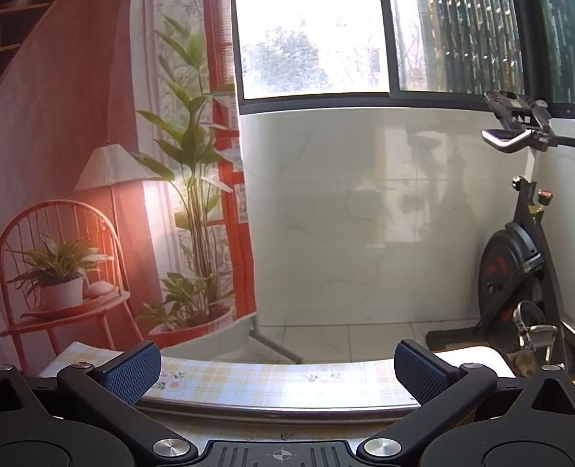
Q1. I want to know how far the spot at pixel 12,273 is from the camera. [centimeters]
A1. 83.6 centimeters.

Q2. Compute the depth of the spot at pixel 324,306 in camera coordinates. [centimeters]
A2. 165.6 centimeters.

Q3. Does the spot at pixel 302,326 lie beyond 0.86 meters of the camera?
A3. Yes.

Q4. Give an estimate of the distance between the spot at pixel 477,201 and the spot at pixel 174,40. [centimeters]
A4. 137.9 centimeters.

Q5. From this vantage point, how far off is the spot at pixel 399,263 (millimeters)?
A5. 1570 millimeters.

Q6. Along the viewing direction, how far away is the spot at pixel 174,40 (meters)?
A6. 1.047 meters.

